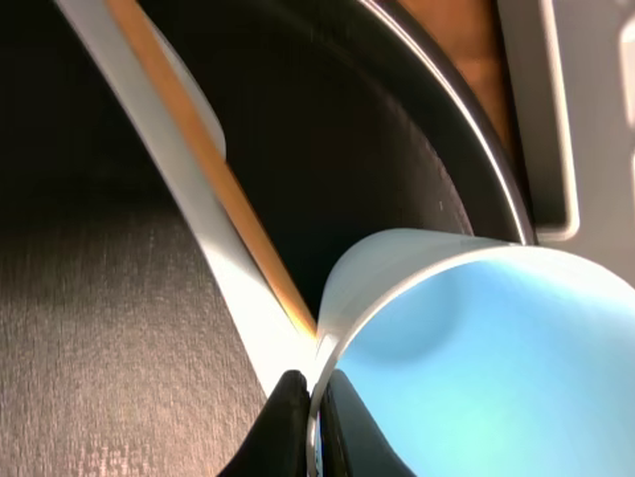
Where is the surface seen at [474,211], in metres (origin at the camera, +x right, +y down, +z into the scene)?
(0.065, -0.011, 0.178)

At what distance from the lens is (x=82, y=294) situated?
0.128 m

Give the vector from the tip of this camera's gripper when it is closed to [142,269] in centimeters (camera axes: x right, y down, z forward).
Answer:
(-5.3, -2.4, 3.9)

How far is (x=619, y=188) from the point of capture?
149mm

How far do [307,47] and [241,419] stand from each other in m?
0.133

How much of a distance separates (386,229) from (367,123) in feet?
0.134

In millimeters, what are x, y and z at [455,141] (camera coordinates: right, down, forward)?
(53, -37, 164)

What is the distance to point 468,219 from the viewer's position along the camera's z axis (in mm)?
181

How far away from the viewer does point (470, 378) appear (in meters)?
0.146

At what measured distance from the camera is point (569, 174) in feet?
0.531

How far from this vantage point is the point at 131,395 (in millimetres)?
137

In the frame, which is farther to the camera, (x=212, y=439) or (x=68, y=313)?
(x=212, y=439)

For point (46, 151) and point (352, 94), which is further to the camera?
point (352, 94)

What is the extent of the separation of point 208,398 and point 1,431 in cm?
6.0

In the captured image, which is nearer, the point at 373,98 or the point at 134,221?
the point at 134,221

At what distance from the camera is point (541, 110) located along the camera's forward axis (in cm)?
16.6

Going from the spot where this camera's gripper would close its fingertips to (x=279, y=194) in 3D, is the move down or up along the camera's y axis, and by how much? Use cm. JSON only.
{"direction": "up", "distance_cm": 4.9}

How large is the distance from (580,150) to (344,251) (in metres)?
0.093

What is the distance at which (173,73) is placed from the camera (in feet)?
0.395

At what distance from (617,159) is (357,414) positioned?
13.3 centimetres

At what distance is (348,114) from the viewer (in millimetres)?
157

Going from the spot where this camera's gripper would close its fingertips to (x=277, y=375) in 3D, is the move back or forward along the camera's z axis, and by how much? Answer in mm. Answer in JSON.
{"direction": "forward", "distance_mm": 54}

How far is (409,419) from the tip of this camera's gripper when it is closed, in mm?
64

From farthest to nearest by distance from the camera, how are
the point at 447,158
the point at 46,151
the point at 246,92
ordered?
the point at 447,158 > the point at 246,92 > the point at 46,151

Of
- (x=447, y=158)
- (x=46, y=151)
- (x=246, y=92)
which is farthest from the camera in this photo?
(x=447, y=158)

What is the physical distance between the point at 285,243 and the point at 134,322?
5.6cm

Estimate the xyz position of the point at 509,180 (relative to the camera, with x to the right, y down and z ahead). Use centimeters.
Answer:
(7.4, -2.2, 16.6)
